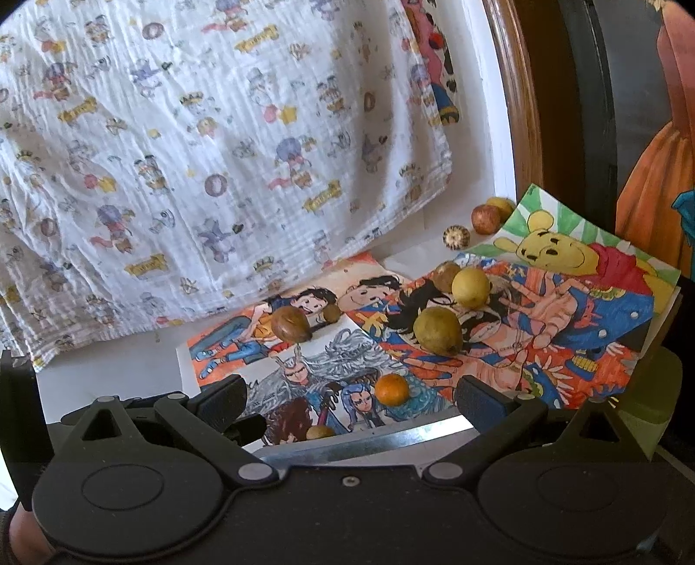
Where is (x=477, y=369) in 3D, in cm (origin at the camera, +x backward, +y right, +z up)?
(-34.7, 14.5, -7.9)

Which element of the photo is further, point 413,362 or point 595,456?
point 413,362

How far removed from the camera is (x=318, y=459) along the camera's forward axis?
283mm

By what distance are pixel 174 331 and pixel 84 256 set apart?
215 mm

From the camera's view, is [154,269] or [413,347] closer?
[413,347]

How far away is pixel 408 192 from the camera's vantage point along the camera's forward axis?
0.56m

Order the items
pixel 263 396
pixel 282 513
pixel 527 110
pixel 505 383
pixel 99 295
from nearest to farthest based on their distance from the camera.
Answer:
pixel 282 513 < pixel 505 383 < pixel 263 396 < pixel 99 295 < pixel 527 110

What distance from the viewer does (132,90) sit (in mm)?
322

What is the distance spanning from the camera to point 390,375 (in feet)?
1.11

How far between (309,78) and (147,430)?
1.656ft

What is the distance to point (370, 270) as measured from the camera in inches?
23.47

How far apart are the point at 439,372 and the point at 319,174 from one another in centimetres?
34.3

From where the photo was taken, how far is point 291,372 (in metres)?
0.41

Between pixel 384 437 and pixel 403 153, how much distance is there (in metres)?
0.46

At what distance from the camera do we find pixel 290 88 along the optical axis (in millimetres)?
409

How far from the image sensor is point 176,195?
415mm

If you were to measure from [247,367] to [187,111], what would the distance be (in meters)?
0.38

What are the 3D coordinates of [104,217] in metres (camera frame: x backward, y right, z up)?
(-0.381, -0.378, 0.126)

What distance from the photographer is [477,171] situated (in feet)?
2.13

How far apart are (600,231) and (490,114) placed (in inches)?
13.63

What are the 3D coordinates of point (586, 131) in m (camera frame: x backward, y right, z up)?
(-0.554, 0.570, 0.410)

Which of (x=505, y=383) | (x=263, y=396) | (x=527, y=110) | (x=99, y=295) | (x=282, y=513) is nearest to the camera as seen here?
(x=282, y=513)

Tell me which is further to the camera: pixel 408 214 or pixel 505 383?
pixel 408 214
